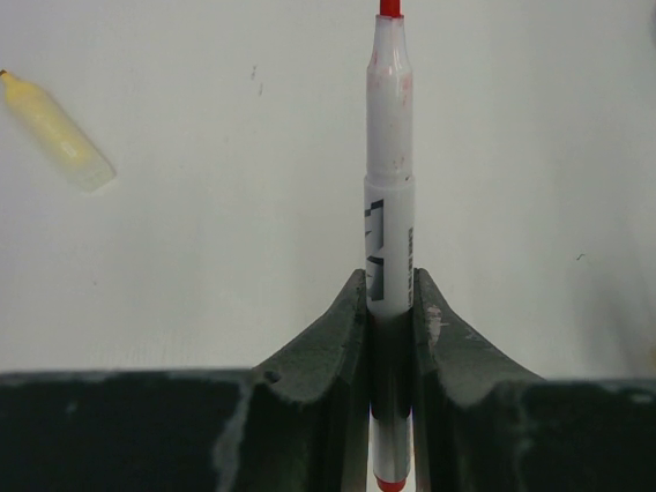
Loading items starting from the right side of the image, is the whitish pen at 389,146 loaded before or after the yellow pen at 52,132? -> before
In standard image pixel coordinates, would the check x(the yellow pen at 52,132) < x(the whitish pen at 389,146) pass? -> yes
